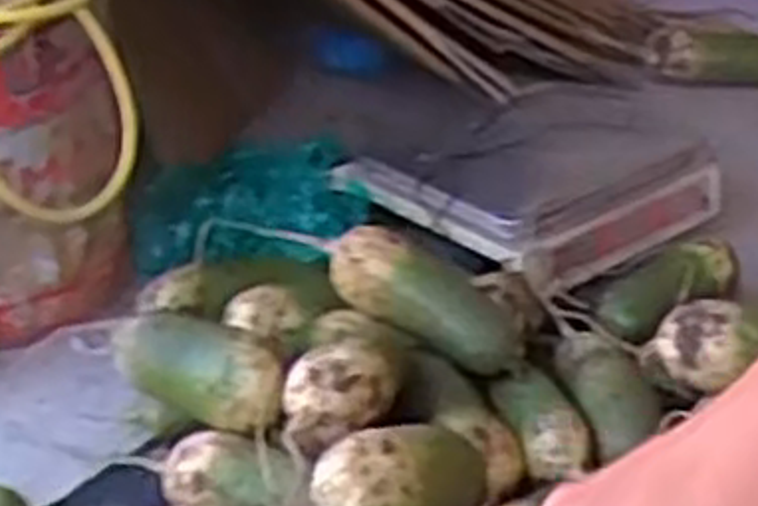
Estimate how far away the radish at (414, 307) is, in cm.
117.0
